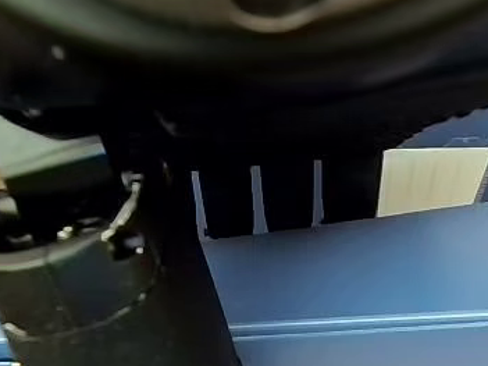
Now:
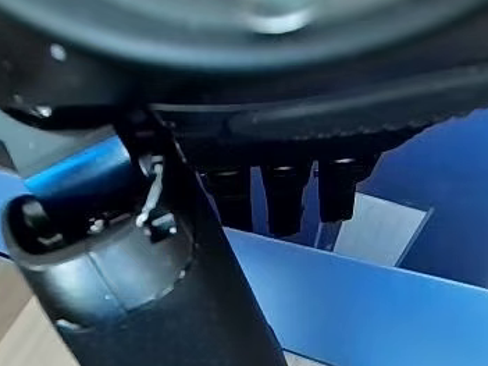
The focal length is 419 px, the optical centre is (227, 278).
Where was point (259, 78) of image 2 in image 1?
on the gripper
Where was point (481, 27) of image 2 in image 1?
on the gripper
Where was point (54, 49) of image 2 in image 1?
on the gripper
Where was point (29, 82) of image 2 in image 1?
on the gripper
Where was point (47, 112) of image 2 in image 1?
on the gripper
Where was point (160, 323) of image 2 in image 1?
on the gripper
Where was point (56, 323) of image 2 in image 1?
on the gripper
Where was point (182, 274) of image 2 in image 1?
moved
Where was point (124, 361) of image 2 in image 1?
on the gripper
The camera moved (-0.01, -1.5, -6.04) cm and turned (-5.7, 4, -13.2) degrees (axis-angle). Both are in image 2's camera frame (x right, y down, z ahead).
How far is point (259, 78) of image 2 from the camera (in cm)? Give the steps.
Same point in image 1: it moves with the camera, so can't triangulate
Estimated depth ≈ 4.8 cm
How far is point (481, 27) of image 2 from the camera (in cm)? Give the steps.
Same point in image 1: it moves with the camera, so can't triangulate
Estimated depth ≈ 4.6 cm
